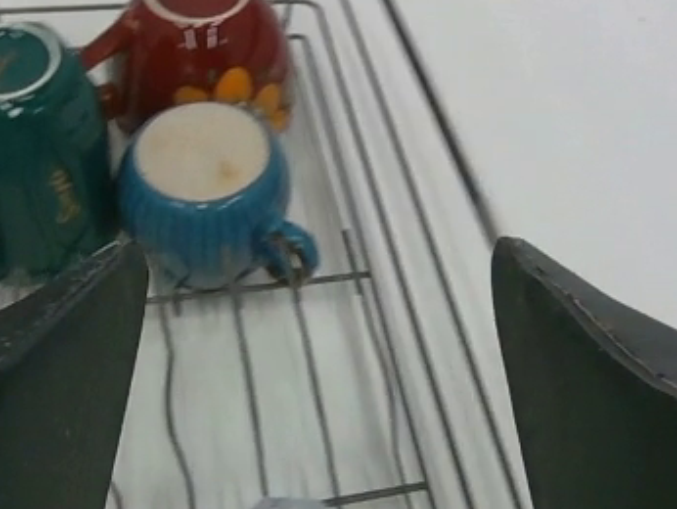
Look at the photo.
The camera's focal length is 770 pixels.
Question: From the camera, which is not to the right of the other, the dark-blue cup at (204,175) or the teal mug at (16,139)?
A: the dark-blue cup
B: the teal mug
Answer: B

Question: Viewing the camera frame through a mirror by mistake, on which side of the gripper would the teal mug seem to be, left or right?
A: left
B: right
Answer: B

Question: To retreat from the dark-blue cup, should a gripper at the image's centre head right or left in the picture?
A: right
B: left
Answer: A

